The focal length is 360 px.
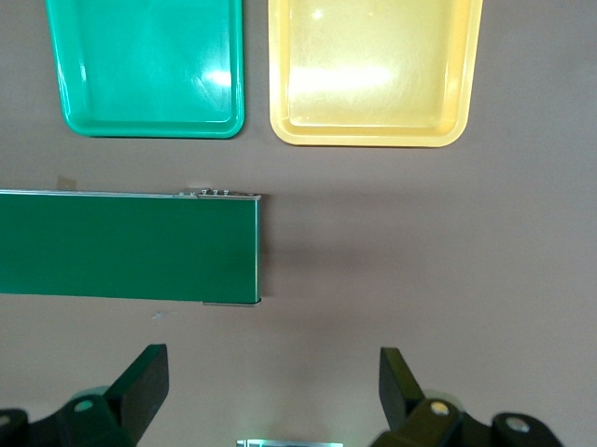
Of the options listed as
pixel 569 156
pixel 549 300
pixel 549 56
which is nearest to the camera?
pixel 549 56

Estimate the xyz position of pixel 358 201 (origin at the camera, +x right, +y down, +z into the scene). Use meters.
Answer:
(0.086, -0.035, 0.541)

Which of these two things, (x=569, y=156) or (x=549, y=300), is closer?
(x=569, y=156)

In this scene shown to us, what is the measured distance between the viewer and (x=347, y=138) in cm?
49.5

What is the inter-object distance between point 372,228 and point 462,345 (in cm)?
25.8

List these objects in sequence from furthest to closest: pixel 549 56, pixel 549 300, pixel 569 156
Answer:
pixel 549 300
pixel 569 156
pixel 549 56

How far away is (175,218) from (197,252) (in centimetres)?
5.5

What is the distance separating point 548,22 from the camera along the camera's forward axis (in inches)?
18.44

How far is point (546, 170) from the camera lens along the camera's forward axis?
0.520 m

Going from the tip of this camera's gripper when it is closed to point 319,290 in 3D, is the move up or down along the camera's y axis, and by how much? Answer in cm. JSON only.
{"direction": "down", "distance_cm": 4.5}

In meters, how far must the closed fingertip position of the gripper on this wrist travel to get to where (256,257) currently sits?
0.340

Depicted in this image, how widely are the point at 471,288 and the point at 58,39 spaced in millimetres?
694

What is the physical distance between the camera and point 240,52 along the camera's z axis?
1.541 feet

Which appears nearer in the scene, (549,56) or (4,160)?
(549,56)

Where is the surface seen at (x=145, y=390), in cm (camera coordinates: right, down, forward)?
(-5.5, 5.9, 12.7)

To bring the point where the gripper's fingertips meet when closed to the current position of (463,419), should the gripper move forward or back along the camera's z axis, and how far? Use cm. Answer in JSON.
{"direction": "back", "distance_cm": 6.3}

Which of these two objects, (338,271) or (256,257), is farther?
(338,271)

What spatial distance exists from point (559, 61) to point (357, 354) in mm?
522

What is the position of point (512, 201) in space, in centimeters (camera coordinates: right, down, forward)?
(31.5, -3.5, 53.4)

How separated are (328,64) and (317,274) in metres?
0.309

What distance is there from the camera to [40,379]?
0.645 metres

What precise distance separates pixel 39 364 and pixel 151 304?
0.819 feet

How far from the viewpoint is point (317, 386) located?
631 mm

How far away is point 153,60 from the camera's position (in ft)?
1.626

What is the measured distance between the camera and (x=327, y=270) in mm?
571

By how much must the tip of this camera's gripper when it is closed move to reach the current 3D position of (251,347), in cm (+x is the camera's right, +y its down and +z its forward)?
(-7.3, 14.9, 45.0)

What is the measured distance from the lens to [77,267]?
50.4cm
